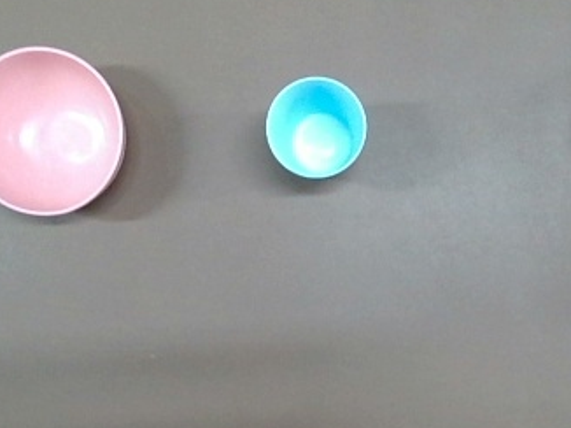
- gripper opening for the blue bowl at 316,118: 0.08 metres
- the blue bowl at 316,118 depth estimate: 0.59 metres
